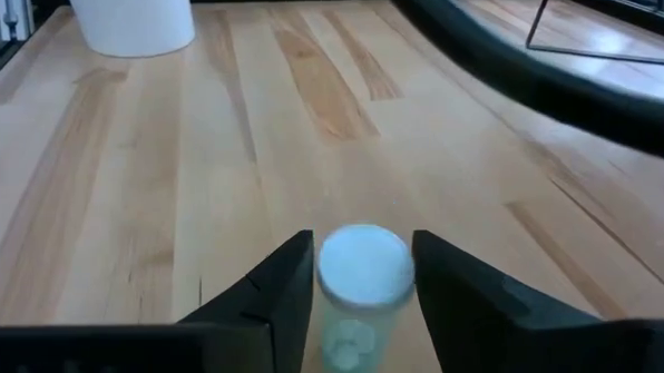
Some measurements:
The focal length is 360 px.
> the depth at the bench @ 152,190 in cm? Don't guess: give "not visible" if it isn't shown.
Roughly 20 cm.
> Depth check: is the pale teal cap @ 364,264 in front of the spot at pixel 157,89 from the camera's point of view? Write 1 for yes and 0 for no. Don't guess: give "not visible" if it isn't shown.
1
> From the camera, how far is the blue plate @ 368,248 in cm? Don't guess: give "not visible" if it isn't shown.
not visible
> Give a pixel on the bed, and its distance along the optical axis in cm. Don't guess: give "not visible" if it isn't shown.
not visible
